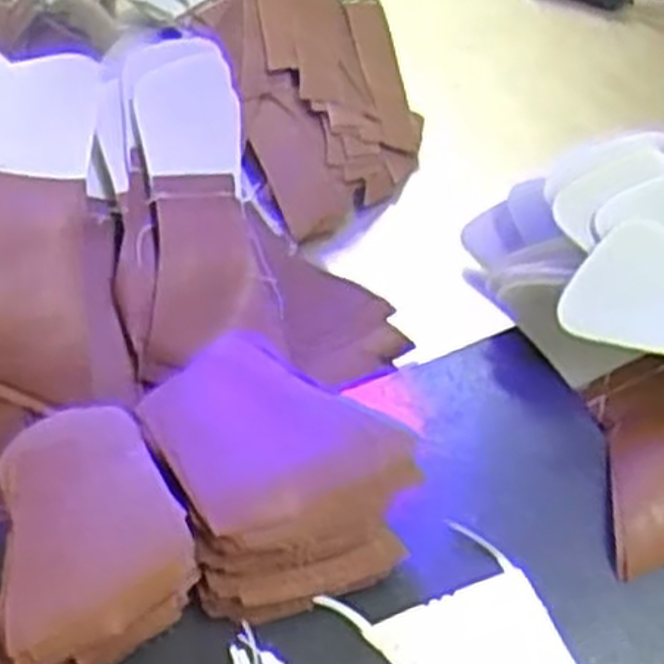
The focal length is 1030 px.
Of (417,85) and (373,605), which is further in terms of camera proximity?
(417,85)

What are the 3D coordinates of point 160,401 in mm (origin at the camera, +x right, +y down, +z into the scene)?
(-63, 26, 380)

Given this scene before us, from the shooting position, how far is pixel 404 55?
0.59 meters

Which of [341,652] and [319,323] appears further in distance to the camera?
[319,323]

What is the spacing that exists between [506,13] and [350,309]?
247 mm

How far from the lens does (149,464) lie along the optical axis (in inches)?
14.08

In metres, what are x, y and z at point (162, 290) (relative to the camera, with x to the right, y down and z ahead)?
(-0.072, -0.018, 0.439)

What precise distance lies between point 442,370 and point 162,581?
6.42 inches

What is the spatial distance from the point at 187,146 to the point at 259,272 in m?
0.07

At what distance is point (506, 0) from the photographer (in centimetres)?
61.5

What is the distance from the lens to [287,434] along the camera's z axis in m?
0.36

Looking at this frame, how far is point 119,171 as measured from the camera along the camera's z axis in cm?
44.3

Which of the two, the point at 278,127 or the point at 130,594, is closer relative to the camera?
the point at 130,594

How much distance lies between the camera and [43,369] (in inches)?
16.71

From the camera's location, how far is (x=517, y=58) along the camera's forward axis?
59.1 cm

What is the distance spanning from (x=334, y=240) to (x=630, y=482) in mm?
191

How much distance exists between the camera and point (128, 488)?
13.89 inches

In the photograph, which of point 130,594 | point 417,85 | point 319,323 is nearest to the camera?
point 130,594

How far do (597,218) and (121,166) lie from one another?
0.656 feet

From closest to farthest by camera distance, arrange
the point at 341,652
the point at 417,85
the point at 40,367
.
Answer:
the point at 341,652
the point at 40,367
the point at 417,85

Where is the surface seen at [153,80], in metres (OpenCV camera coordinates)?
(-0.077, -0.108, 0.448)

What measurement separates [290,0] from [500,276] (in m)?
0.22

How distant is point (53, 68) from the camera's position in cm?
43.6
